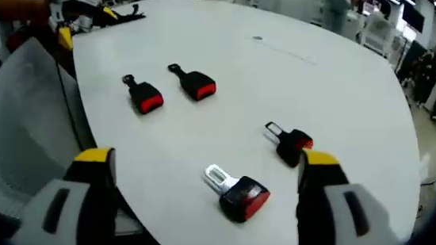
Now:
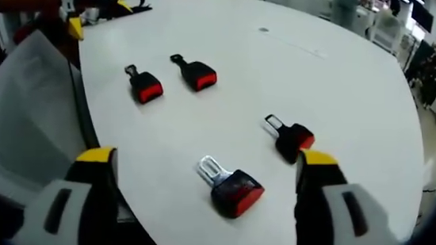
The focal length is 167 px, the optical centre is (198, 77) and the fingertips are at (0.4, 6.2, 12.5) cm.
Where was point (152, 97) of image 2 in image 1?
[153, 107]
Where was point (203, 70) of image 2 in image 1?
[202, 79]
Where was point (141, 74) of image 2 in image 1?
[140, 84]
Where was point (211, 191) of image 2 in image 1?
[219, 198]
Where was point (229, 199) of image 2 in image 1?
[237, 204]
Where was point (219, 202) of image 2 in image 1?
[228, 208]
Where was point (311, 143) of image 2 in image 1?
[310, 147]
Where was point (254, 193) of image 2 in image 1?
[261, 197]
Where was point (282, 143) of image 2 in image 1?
[283, 149]
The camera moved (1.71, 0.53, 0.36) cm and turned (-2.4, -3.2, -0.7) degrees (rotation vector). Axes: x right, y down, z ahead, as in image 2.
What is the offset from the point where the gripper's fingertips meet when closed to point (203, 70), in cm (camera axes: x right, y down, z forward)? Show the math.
Same point in image 1: (202, 79)
Lens distortion: small
Corrected for the turn = (202, 79) rotated by (2.4, 3.2, 0.7) degrees = (211, 72)
Disparity in x = 211 - 203 = 8 px, too small to triangulate
Depth by eye ≈ 33.2 cm
Right of the camera = (x - centre x) · depth / focal length = (203 - 198) · 33.2 / 167 = 1.0 cm
Down from the camera = (y - centre y) · depth / focal length = (70 - 77) · 33.2 / 167 = -1.4 cm
From the fingertips = (right, down, depth) - fingertips = (1.0, -1.4, 33.2) - (0.4, 6.2, 12.5) = (0.6, -7.6, 20.7) cm
Between the fingers? no
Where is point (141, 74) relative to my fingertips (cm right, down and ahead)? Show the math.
Same point in image 1: (140, 84)
Lens distortion: small
Corrected for the turn = (140, 84) rotated by (2.4, 3.2, 0.7) degrees = (150, 76)
Disparity in x = 150 - 141 = 9 px, too small to triangulate
Depth by eye ≈ 34.2 cm
Right of the camera ≈ -12.2 cm
Down from the camera ≈ -0.7 cm
From the fingertips = (right, down, depth) - fingertips = (-12.2, -0.7, 34.2) - (0.4, 6.2, 12.5) = (-12.6, -6.9, 21.7) cm
Between the fingers? no
